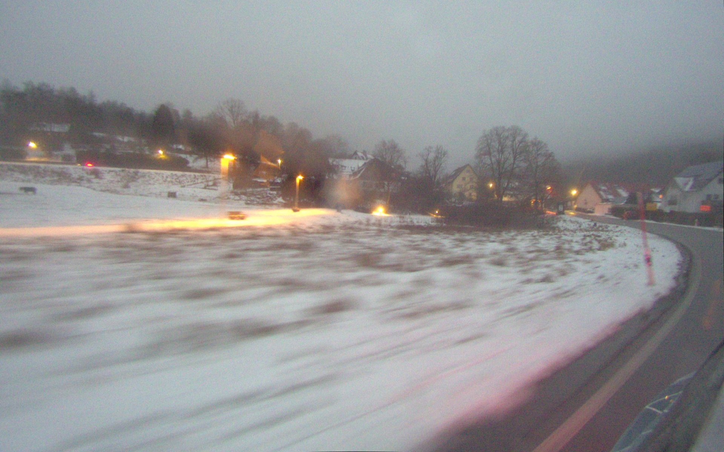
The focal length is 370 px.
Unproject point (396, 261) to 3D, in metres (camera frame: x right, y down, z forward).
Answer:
(0.96, 0.95, 9.23)

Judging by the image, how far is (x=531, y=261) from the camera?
439 inches

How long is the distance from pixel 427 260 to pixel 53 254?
388 inches

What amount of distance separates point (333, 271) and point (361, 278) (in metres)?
1.44

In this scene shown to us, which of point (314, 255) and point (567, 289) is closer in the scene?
point (567, 289)

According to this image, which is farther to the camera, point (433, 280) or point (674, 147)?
point (674, 147)

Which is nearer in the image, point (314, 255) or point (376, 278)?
point (376, 278)

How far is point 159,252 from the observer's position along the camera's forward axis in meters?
10.3

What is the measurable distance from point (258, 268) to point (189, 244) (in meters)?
5.70

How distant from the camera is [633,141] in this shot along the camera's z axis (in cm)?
921

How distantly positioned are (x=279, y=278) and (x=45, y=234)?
12257 millimetres

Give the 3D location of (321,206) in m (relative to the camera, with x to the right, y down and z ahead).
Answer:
(-6.69, -2.75, 70.05)

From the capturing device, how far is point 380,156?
72842 mm

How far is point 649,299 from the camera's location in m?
7.30

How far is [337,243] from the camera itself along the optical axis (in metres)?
15.3

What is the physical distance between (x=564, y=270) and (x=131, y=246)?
497 inches

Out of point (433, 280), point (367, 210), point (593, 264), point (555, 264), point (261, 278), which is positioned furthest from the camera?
point (367, 210)

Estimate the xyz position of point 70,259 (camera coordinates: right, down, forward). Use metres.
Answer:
(-6.49, 0.83, 8.48)

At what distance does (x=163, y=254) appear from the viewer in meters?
10.1

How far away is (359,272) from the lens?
27.8 ft

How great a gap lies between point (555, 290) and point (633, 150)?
4.26 meters

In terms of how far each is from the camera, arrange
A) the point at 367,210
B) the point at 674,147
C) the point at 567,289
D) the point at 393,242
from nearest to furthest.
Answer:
the point at 567,289, the point at 674,147, the point at 393,242, the point at 367,210

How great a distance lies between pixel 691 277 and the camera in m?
10.4
